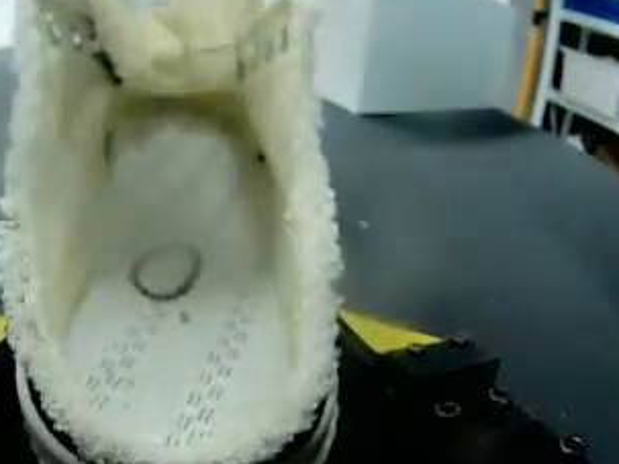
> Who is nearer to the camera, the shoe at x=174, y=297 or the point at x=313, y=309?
the point at x=313, y=309
